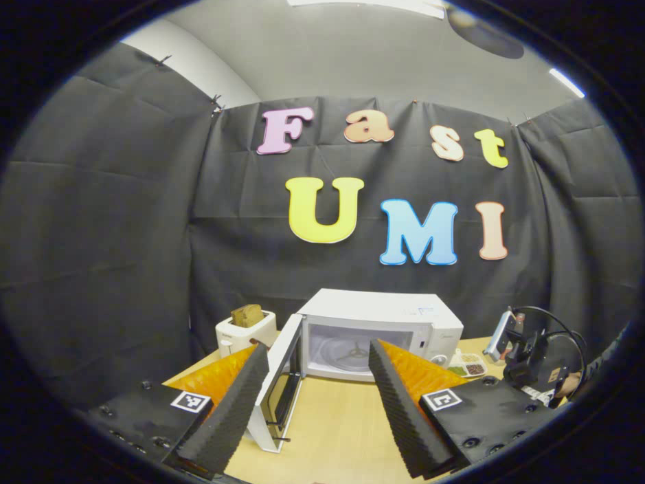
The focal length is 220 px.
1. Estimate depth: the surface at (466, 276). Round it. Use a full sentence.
The camera is separated from the surface at (466, 276) by 87 cm.
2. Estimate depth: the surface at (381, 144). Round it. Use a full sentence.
The camera is separated from the surface at (381, 144) by 98 cm.
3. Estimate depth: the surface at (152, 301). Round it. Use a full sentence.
The camera is separated from the surface at (152, 301) by 70 cm.
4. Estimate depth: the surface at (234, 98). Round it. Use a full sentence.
The camera is separated from the surface at (234, 98) by 185 cm.
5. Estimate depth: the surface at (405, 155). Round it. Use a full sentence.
The camera is separated from the surface at (405, 155) by 96 cm.
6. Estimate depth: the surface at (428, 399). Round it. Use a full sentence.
The camera is separated from the surface at (428, 399) by 6 cm.
